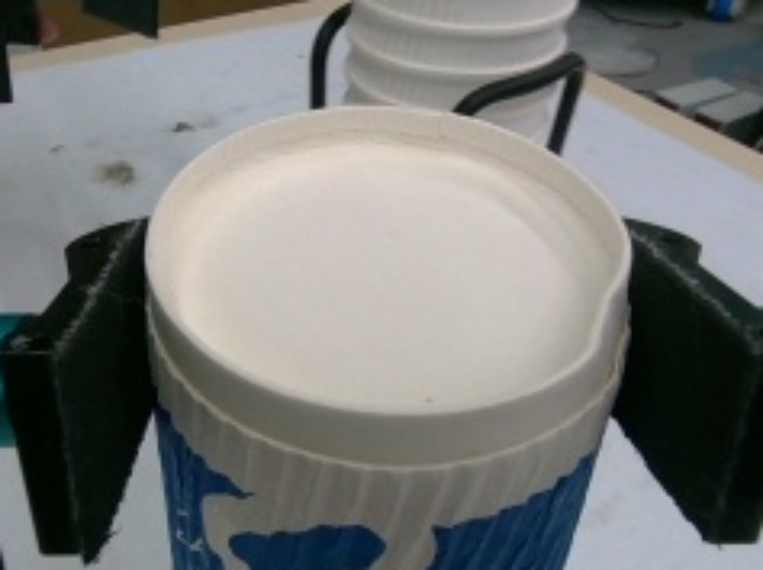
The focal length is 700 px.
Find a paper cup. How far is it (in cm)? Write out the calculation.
Location: (391, 252)
Opposite edges: (159, 400), (610, 400)
Apparent size = 610 − 159 = 451 px
Real size ≈ 5.4 cm
Depth = focal length × real size ÷ apparent size = 700 × 5.4 ÷ 451 = 8.4 cm
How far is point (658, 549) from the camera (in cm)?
23.8
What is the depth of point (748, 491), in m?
0.08
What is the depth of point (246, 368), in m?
0.07
